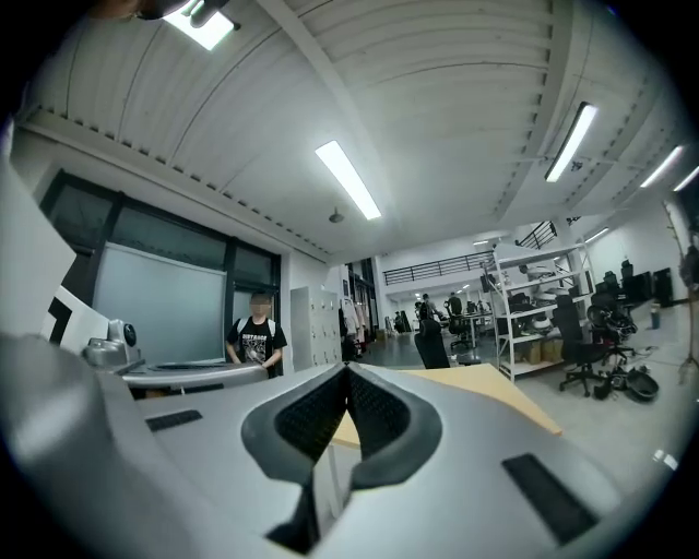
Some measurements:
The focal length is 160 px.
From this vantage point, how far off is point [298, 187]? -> Around 1.80 m
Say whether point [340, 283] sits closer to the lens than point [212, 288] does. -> No
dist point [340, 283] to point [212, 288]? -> Around 2.93 m
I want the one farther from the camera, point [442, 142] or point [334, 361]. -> Point [334, 361]
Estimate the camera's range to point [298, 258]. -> Around 2.99 m
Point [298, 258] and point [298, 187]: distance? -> Around 1.42 m
